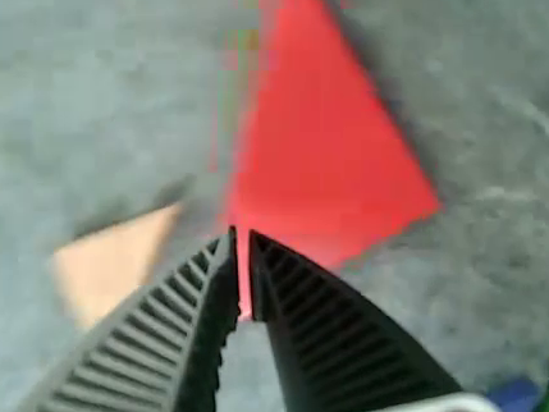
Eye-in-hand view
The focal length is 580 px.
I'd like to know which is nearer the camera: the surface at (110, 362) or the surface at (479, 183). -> Looks like the surface at (110, 362).
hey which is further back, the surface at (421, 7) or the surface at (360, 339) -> The surface at (421, 7) is more distant.
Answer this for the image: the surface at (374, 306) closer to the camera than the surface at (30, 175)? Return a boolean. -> True
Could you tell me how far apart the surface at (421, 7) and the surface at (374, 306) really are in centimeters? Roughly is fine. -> Close to 8 centimeters.
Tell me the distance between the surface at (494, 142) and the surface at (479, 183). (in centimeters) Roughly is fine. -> Around 1 centimeter.
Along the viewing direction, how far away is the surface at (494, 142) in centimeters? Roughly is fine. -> It's roughly 14 centimeters from the lens.
